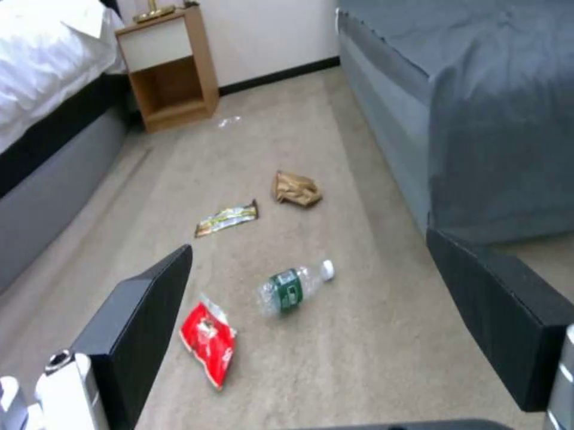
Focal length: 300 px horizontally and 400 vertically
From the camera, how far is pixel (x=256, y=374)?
Approximately 55.8 cm.

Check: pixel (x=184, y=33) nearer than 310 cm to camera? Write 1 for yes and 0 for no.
1

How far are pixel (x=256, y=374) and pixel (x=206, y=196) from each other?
That's roughly 63.0 cm.

